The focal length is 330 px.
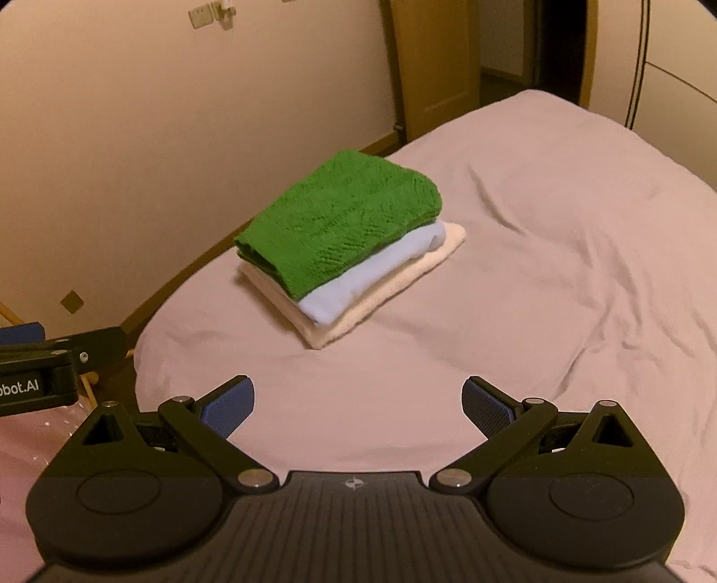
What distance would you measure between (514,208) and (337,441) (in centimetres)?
46.5

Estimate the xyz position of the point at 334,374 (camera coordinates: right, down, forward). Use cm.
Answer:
(-3.2, 8.3, 42.5)

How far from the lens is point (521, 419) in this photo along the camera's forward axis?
0.079 meters

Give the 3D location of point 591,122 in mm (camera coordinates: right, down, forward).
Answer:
(690, -554, 693)

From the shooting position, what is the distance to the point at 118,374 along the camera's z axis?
1194 millimetres

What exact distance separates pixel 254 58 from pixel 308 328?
3.891 ft

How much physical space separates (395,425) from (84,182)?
1.305m

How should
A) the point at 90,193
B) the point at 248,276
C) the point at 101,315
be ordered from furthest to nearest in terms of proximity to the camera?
1. the point at 101,315
2. the point at 90,193
3. the point at 248,276

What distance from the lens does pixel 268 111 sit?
1.176 metres

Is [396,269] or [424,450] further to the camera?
[396,269]

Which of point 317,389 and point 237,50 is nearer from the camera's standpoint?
point 317,389

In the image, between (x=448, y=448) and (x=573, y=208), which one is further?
(x=573, y=208)

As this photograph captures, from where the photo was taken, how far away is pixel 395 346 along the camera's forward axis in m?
0.437

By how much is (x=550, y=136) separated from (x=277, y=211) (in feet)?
2.261

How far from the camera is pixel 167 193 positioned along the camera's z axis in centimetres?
112.3

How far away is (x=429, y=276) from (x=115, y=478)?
472 mm

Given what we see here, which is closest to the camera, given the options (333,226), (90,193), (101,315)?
(333,226)

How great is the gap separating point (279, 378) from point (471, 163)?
21.33 inches

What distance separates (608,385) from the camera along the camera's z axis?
35.0 centimetres

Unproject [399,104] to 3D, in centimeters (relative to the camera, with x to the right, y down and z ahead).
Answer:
(21.5, -106.8, 149.7)

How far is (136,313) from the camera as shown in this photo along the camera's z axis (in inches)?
51.49

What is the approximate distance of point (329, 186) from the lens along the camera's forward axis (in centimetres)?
47.5

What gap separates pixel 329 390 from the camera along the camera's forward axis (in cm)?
41.0
